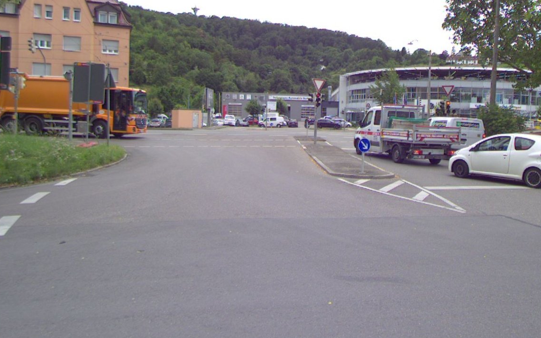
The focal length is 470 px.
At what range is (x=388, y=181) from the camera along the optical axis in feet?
38.3

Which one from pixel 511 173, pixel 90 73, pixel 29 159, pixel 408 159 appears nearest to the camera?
pixel 511 173

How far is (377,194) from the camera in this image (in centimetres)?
947

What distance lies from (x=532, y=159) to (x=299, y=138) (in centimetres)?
1707

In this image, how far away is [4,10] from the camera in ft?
171

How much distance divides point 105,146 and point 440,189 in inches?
497

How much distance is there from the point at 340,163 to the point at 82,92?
37.5 feet

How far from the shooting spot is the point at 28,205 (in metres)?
8.43

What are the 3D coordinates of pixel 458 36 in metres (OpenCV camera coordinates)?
(15.69, -10.53, 36.95)

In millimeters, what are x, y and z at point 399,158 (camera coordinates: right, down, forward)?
(5237, -425, 18559)

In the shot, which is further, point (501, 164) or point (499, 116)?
point (499, 116)

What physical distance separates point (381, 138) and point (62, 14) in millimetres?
46906

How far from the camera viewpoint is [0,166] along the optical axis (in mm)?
12203

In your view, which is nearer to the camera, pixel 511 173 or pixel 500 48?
pixel 511 173

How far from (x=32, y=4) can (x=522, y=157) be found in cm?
5527

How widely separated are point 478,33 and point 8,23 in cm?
4863

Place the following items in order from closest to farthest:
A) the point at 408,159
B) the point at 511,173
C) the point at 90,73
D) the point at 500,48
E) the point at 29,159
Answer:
the point at 511,173 < the point at 29,159 < the point at 408,159 < the point at 90,73 < the point at 500,48

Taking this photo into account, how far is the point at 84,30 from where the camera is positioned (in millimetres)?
54678

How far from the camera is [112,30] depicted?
55.9m

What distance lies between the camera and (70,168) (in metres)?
13.8

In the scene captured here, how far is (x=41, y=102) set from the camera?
2711 cm

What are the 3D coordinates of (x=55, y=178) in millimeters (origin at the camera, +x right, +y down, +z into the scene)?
(-5294, 200, 12151)

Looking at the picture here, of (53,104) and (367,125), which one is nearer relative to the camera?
(367,125)
